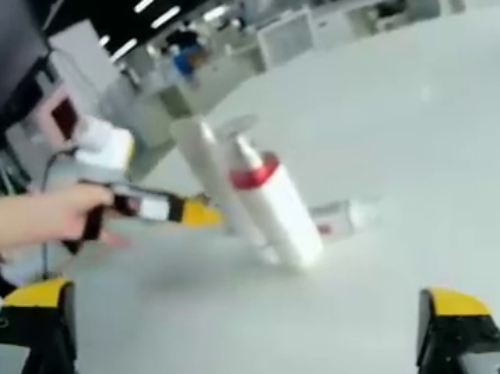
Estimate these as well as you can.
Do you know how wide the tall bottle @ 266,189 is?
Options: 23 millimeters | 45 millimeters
45 millimeters
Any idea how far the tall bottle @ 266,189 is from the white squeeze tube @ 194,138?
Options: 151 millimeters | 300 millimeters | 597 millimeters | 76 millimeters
76 millimeters
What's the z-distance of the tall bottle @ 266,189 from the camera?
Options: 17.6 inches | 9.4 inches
9.4 inches
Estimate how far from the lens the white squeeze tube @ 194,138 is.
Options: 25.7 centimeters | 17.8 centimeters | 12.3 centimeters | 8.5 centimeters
25.7 centimeters
